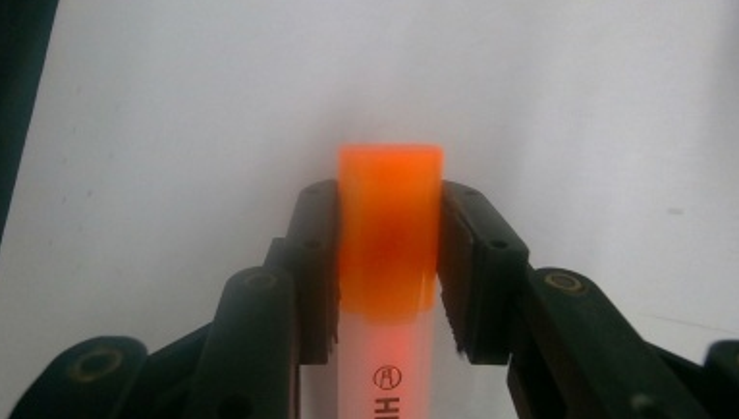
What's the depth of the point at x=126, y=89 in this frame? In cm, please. 11.3
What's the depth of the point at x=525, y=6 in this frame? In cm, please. 14.2
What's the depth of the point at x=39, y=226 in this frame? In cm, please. 11.0
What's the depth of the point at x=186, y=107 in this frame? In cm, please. 11.7
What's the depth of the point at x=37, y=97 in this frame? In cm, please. 10.8
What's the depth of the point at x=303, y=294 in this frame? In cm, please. 7.4
